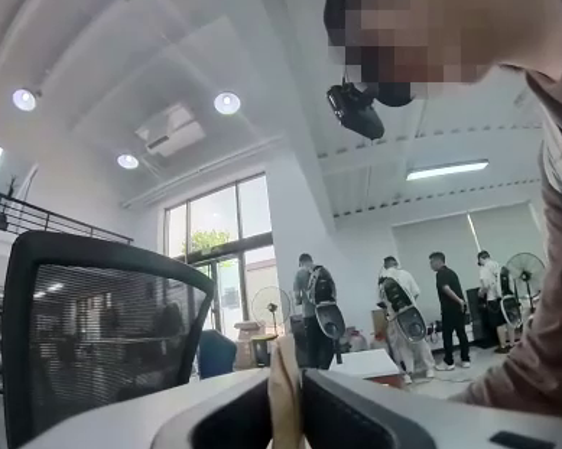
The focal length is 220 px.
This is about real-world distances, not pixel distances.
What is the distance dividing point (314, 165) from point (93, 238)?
2369mm

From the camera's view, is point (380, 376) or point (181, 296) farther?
point (380, 376)

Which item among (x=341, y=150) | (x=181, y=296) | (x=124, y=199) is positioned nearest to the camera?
(x=181, y=296)

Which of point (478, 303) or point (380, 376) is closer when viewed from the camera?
point (380, 376)

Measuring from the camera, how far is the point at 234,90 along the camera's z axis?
14.488 feet

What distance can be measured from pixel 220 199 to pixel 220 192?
9.31 inches

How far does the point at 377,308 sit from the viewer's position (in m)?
3.63

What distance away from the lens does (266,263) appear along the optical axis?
4.87 m

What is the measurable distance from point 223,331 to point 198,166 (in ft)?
13.85

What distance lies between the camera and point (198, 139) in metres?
5.41

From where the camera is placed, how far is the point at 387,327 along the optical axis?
10.434ft

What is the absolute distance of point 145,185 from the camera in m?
6.17

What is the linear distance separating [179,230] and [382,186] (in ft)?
17.58

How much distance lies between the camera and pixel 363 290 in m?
3.84

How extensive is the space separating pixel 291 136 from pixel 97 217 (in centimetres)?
615.3

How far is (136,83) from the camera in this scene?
412.7 centimetres

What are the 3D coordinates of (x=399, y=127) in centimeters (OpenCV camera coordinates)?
(130.4, -112.6, 224.6)

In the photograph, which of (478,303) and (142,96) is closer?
(478,303)

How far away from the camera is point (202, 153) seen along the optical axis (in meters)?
5.72

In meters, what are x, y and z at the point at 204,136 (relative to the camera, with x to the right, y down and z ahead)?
(-1.918, -2.275, 5.369)

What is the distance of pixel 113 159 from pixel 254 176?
14.076 feet

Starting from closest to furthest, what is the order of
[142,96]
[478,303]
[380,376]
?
[380,376] < [478,303] < [142,96]

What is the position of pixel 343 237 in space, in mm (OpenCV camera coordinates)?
(1255, 244, 4322)
